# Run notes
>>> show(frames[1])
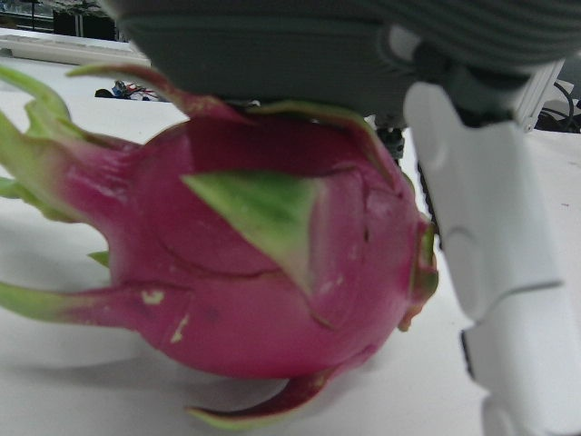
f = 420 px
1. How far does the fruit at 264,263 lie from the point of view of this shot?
0.108 m
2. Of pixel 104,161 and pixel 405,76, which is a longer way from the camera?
pixel 104,161
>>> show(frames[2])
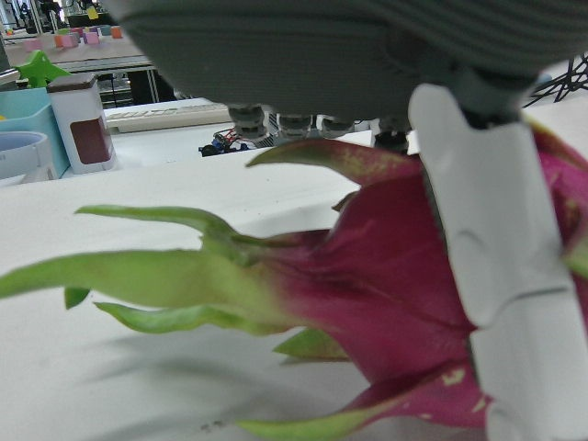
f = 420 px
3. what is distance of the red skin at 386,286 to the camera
0.113 m
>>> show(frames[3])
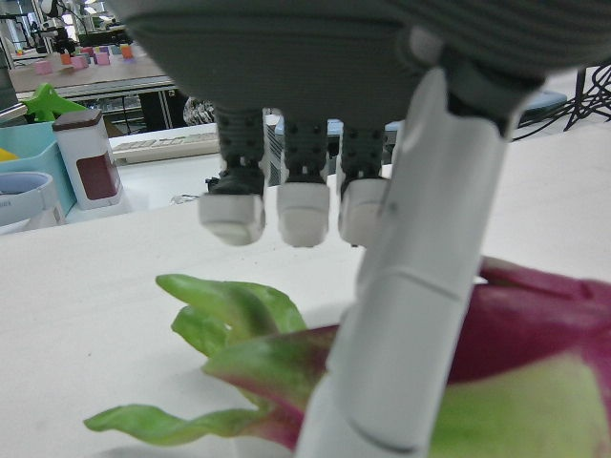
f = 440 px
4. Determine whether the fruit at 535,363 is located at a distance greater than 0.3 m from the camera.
no
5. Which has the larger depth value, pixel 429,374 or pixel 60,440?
pixel 60,440
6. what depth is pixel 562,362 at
0.105 m
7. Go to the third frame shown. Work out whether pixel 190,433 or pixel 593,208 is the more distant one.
pixel 593,208
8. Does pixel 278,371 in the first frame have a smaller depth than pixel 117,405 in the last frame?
yes
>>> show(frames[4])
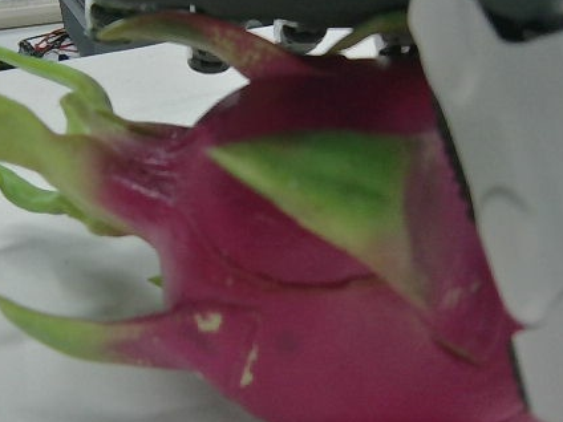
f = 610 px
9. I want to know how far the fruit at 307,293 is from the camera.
0.122 m
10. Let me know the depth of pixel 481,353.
0.123 m
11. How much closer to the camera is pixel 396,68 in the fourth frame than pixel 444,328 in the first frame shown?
0.103 m
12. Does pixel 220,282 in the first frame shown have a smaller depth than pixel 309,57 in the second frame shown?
no
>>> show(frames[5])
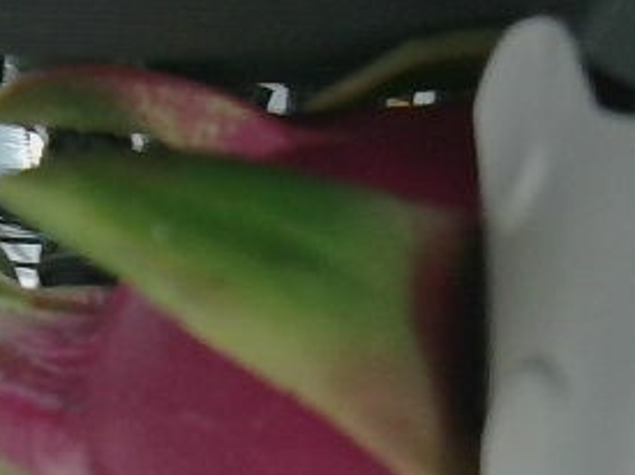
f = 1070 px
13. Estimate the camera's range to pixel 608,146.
0.076 m
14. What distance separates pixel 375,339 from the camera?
0.084 m
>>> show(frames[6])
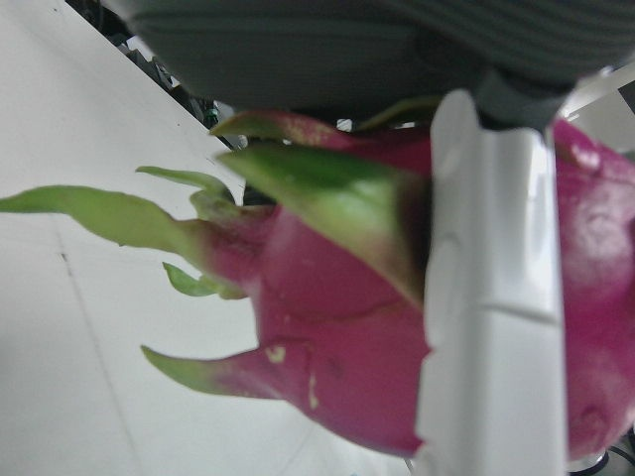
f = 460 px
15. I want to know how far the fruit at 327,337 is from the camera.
0.102 m
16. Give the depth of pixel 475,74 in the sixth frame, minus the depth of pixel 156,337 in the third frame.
-0.197 m
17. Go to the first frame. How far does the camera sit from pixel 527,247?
0.068 m
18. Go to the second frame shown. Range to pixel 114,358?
0.205 m
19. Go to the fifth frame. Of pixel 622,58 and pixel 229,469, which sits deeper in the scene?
pixel 229,469
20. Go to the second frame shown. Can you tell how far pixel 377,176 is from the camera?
0.117 m
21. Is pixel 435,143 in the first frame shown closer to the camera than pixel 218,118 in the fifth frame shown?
yes
